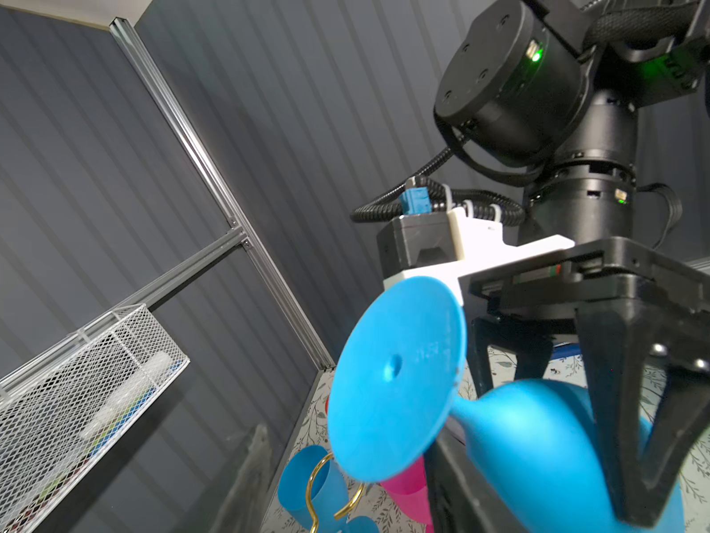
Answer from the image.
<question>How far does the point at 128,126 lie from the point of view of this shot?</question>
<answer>It's about 61.0cm away.</answer>
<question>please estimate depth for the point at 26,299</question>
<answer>The point at 26,299 sits about 39.9cm away.</answer>
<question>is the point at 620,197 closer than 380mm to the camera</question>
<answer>Yes</answer>
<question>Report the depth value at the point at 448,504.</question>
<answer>The point at 448,504 sits about 7.4cm away.</answer>
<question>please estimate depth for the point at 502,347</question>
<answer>About 18.7cm from the camera.</answer>
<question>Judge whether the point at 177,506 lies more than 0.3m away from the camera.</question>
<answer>Yes</answer>
